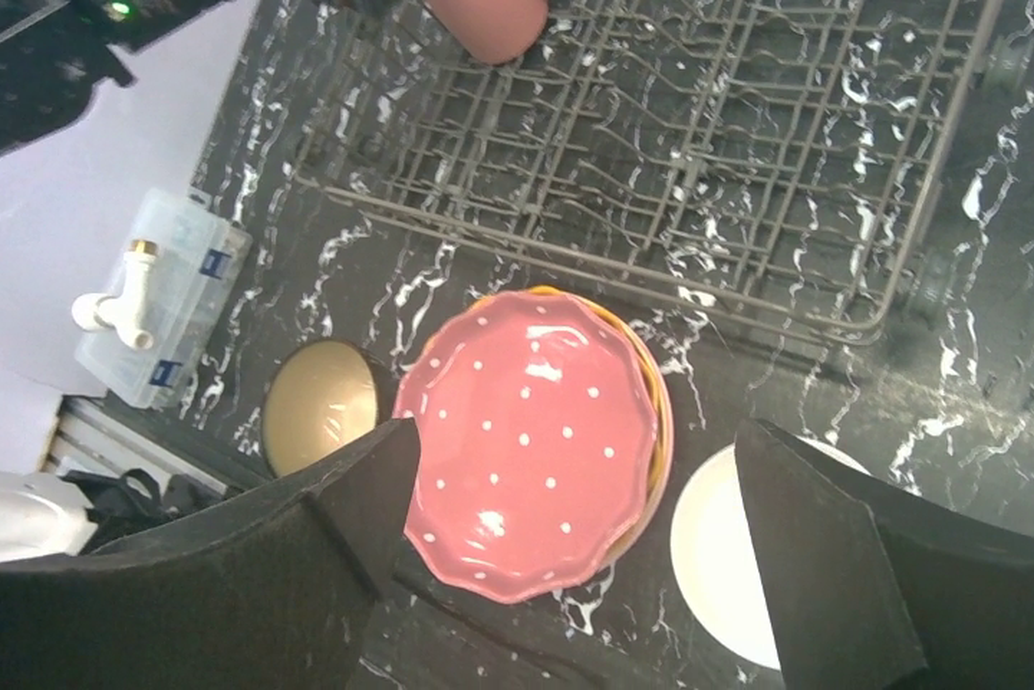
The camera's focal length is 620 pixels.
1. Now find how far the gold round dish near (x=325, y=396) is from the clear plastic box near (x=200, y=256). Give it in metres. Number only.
0.231
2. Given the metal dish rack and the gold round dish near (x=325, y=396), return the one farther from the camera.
gold round dish
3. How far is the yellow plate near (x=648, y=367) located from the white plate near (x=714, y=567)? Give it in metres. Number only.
0.127
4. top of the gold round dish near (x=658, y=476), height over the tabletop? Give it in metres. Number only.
0.044
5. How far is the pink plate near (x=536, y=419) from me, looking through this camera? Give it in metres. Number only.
0.409
